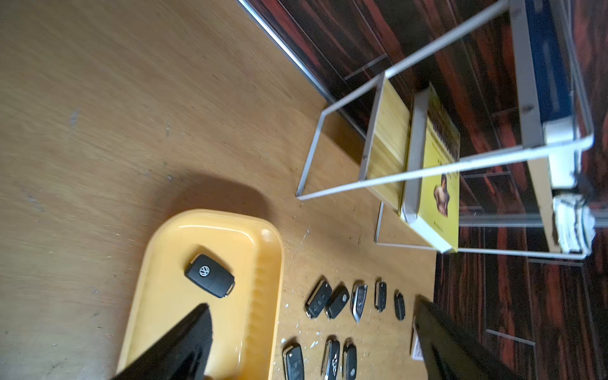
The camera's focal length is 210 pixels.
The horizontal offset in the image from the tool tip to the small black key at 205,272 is 14.4 cm to the left.
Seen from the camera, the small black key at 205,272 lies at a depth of 28.9 cm.
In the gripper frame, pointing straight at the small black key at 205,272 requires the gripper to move down.
